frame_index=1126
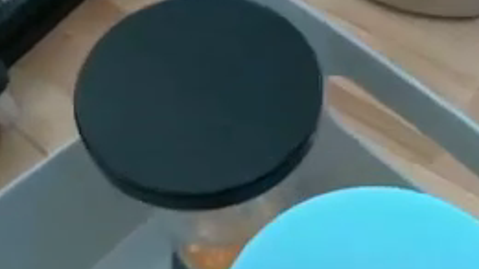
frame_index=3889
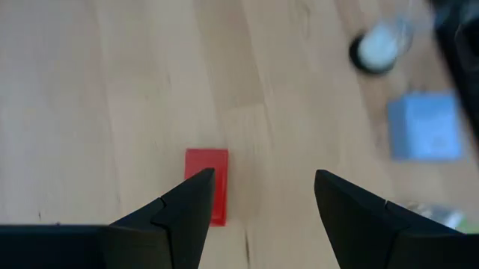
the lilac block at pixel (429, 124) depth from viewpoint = 8 inches.
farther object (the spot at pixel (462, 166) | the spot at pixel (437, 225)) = The spot at pixel (462, 166).
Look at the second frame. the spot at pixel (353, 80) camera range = 9 inches.
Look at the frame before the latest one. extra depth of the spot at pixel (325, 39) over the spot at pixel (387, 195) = 3 inches.
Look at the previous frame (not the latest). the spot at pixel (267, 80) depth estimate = 5 inches.
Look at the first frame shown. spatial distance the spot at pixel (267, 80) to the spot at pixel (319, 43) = 2 inches.
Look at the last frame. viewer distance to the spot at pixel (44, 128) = 8 inches.
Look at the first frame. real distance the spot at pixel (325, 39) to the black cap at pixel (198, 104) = 2 inches.
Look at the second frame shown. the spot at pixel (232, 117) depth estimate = 9 inches.
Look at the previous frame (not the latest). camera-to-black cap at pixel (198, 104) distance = 5 inches.
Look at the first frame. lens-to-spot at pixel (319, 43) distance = 6 inches.
